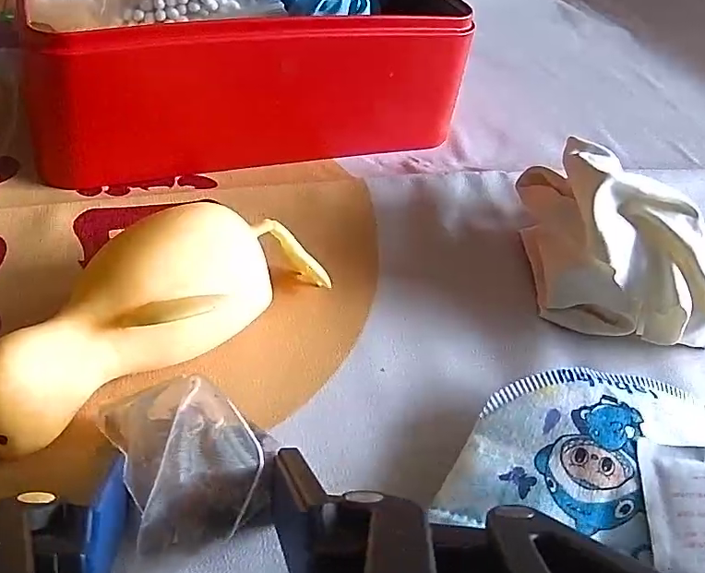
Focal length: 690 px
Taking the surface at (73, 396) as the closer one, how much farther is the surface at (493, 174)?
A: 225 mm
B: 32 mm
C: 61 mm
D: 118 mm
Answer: D: 118 mm
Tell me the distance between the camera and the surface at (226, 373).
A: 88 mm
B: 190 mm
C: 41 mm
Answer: B: 190 mm
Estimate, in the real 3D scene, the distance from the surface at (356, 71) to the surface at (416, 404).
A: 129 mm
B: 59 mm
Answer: A: 129 mm
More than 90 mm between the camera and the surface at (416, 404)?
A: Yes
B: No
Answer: A: Yes
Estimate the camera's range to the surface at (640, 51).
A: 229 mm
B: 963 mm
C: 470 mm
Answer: C: 470 mm
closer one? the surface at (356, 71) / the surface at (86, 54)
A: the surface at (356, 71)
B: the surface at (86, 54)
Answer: B: the surface at (86, 54)
